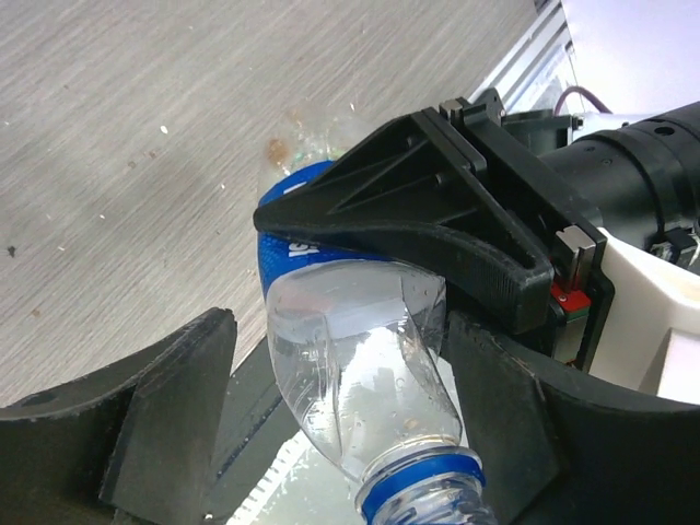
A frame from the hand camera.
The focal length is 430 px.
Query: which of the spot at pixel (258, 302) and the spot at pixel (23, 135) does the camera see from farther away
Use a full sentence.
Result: Checking the spot at pixel (258, 302) against the spot at pixel (23, 135), the farther from the camera turns out to be the spot at pixel (258, 302).
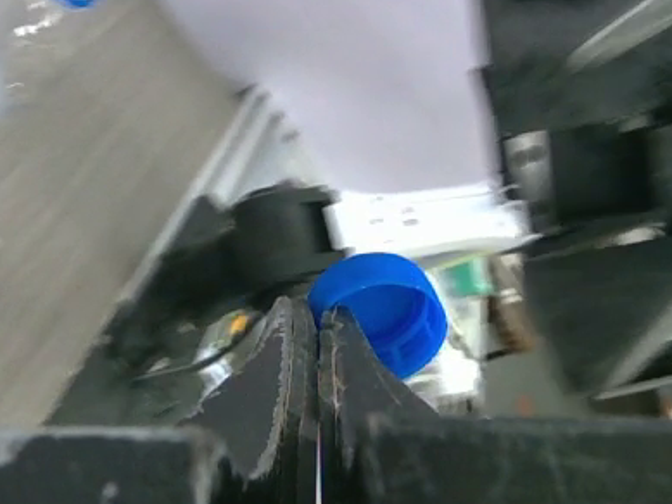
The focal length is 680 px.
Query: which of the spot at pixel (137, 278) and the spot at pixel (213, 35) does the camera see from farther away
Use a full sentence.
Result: Checking the spot at pixel (137, 278) against the spot at pixel (213, 35), the farther from the camera turns out to be the spot at pixel (213, 35).
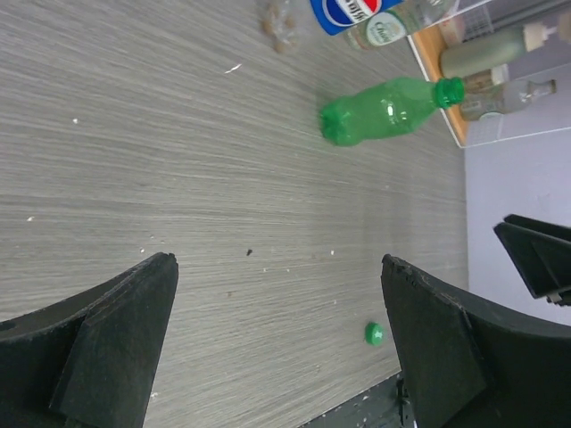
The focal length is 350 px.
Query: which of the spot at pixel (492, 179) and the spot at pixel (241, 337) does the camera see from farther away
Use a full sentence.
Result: Checking the spot at pixel (492, 179) against the spot at pixel (241, 337), the farther from the camera turns out to be the spot at pixel (492, 179).
